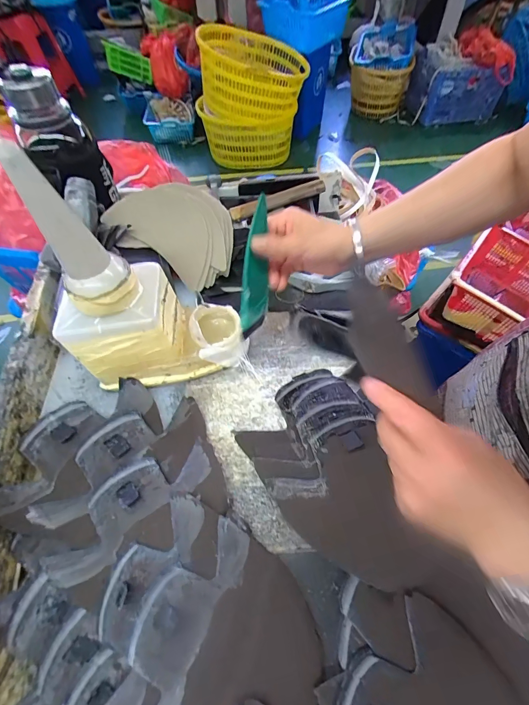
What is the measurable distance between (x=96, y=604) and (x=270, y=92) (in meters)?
2.730

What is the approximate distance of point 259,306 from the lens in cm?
36.5

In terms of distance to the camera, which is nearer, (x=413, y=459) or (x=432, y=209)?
(x=413, y=459)

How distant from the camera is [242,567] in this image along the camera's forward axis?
1.021 feet

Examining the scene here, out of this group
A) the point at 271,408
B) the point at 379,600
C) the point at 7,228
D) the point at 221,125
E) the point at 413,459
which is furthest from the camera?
the point at 221,125

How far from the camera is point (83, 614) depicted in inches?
12.63

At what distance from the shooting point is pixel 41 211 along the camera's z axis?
303 millimetres

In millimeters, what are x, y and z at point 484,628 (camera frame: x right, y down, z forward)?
(215, 269, 269)

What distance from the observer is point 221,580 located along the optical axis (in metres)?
0.304

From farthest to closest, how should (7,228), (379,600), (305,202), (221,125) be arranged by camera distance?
(221,125) → (7,228) → (305,202) → (379,600)

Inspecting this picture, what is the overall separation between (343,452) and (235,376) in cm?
18.4

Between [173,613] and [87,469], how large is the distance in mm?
198

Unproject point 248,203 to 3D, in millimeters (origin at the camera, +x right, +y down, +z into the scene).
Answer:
(-27, -281, 669)

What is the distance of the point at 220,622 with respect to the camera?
0.285m

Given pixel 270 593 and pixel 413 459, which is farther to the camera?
pixel 270 593

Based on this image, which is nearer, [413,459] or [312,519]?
[413,459]

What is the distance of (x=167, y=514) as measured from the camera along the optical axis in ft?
1.133

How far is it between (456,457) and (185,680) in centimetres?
30.9

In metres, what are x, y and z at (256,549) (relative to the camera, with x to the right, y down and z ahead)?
(-0.008, 0.212, 0.323)

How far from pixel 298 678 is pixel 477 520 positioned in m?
0.242

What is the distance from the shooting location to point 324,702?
0.250 m

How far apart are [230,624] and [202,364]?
11.69 inches

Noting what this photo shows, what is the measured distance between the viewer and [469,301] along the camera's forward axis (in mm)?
770
